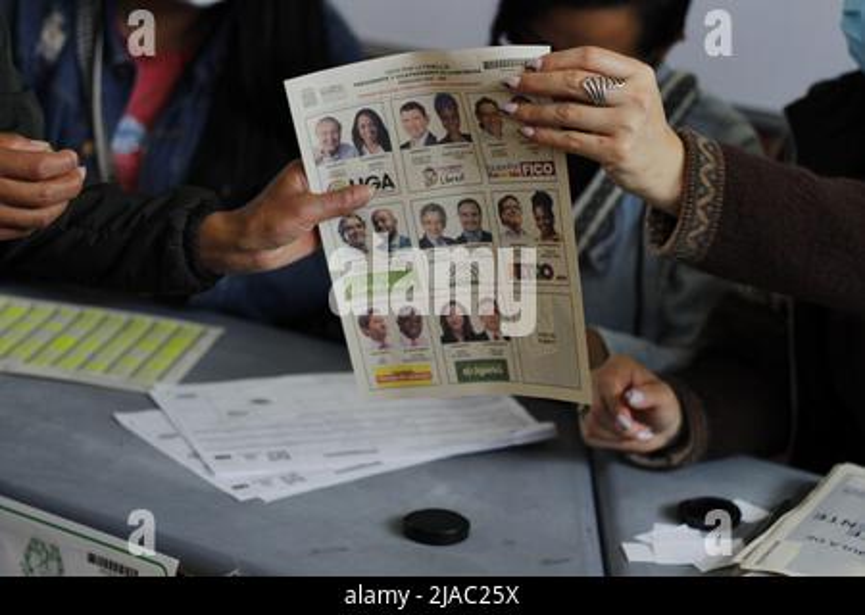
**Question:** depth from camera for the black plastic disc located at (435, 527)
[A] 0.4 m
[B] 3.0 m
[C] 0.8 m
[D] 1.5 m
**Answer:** D

